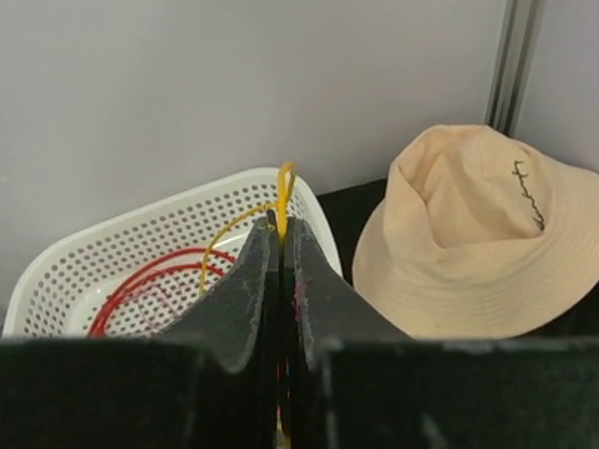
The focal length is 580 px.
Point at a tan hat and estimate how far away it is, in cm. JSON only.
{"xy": [487, 231], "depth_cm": 57.9}
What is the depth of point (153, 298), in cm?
69.0
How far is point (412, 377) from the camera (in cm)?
3.3
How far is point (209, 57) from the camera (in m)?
0.587
